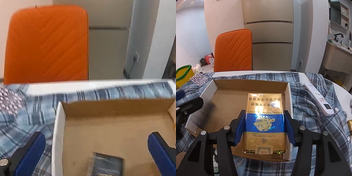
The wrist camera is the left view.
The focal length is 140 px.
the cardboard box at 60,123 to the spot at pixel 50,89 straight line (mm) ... 138
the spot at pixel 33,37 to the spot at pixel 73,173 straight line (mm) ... 480
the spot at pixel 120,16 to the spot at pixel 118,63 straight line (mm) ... 375
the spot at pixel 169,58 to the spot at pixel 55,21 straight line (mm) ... 1290
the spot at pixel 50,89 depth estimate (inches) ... 13.5
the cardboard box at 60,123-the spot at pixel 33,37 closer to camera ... cardboard box at 60,123
